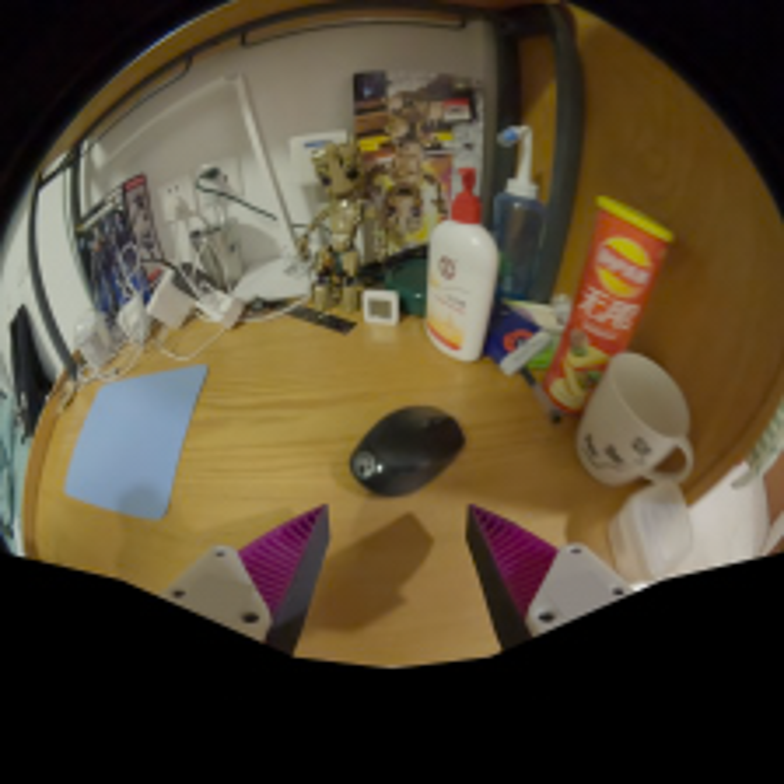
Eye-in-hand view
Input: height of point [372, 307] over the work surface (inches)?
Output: Measured up from the work surface, point [372, 307] is at 0.9 inches.
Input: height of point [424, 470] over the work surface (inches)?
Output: Relative to the work surface, the height of point [424, 470] is 1.0 inches.
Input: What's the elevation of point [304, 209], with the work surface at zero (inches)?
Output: Relative to the work surface, the height of point [304, 209] is 4.4 inches.
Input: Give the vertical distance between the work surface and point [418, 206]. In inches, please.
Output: Relative to the work surface, the height of point [418, 206] is 4.4 inches.
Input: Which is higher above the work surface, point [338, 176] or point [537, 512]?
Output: Of point [338, 176] and point [537, 512], point [338, 176] is higher.
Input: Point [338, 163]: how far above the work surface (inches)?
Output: Measured up from the work surface, point [338, 163] is at 7.8 inches.
